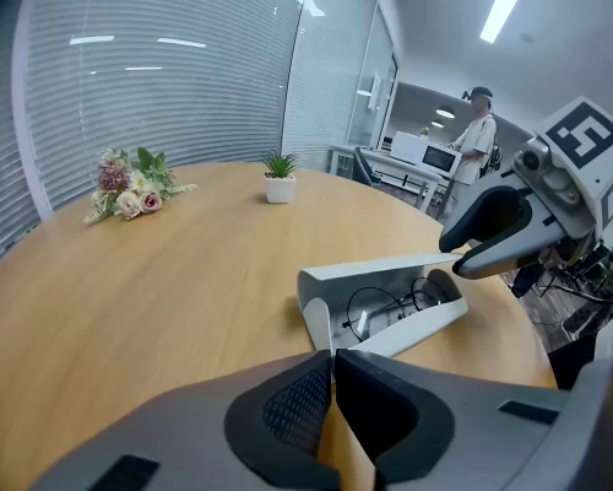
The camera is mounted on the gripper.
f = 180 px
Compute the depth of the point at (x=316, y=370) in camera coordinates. 8.1 cm
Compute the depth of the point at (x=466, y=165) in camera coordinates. 122.9 cm
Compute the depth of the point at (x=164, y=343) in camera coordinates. 11.2 cm
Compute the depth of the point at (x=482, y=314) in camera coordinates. 15.5 cm
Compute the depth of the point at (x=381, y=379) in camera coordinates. 6.0 cm
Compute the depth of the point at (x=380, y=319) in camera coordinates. 14.2 cm
